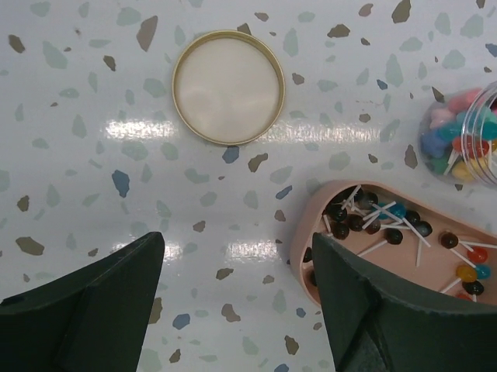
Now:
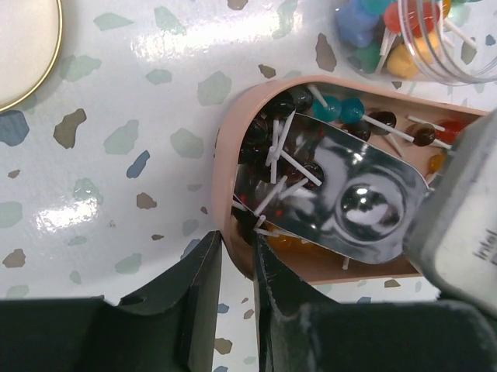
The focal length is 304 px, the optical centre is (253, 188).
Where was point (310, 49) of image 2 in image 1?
[401, 152]
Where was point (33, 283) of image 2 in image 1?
[201, 243]
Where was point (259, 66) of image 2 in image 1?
[368, 154]
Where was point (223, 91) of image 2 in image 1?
[344, 163]
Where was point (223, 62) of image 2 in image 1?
[348, 147]
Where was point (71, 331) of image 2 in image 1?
on the gripper
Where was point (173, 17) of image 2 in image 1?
[329, 119]
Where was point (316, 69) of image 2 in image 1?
[403, 164]
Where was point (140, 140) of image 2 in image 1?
[290, 178]
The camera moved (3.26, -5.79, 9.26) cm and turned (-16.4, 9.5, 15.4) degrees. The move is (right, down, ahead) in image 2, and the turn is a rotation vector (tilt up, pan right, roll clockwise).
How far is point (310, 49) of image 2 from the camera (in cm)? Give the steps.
Same point in image 1: (401, 152)
Lens distortion: small
With the camera's turn undone = (401, 152) rotated by (16.4, -9.5, -15.4) degrees = (327, 30)
Disparity in y = 30 - 49 = -19 px
Pixels from centre = 30 - 188 = -158 px
Depth = (focal length * move down - pixels from centre * move ahead) / disparity = (304 * (-5.79) - (-158) * 9.26) / (-19) = (-1760.16 - (-1463.08)) / (-19) = -297.08 / (-19) = 15.6 cm
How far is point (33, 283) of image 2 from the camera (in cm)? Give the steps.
Same point in image 1: (201, 243)
Lens distortion: small
With the camera's turn undone = (201, 243) rotated by (16.4, -9.5, -15.4) degrees = (154, 176)
Disparity in x = 154 - 33 = 121 px
Pixels from centre = 154 - 253 = -99 px
Depth = (focal length * move right - pixels from centre * move ahead) / disparity = (304 * 3.26 - (-99) * 9.26) / 121 = (991.04 - (-916.74)) / 121 = 1907.78 / 121 = 15.8 cm
